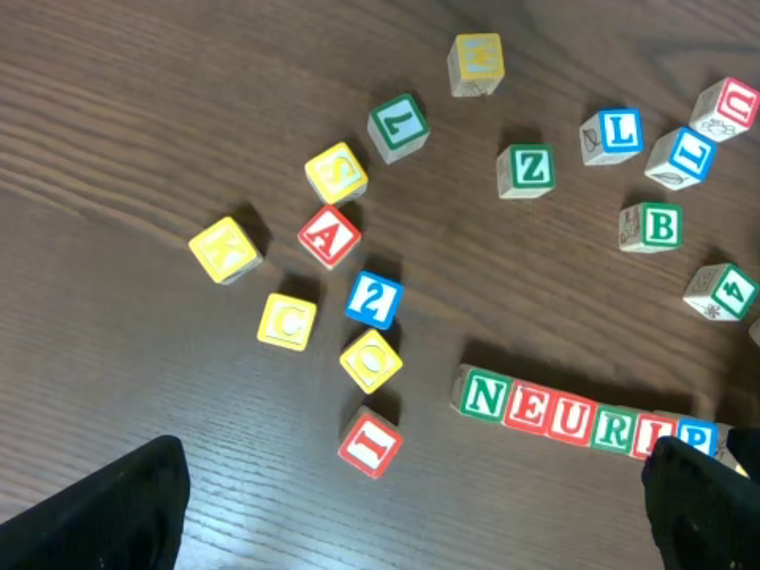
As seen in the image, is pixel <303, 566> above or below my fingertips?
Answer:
below
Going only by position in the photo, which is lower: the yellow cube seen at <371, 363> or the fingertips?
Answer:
the fingertips
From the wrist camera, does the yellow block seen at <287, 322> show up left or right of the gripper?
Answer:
left
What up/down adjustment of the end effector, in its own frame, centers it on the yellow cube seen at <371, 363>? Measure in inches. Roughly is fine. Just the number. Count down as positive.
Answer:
+4
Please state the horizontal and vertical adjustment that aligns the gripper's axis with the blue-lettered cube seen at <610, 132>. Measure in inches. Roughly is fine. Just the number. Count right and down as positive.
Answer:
+5, +0
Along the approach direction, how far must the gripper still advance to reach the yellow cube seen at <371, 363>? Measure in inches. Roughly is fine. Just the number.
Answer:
8
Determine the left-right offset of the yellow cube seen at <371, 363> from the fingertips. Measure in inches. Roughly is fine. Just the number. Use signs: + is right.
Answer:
-1
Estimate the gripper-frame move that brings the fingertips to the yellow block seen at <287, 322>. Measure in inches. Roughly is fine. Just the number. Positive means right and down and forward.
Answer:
-3, +3, +8
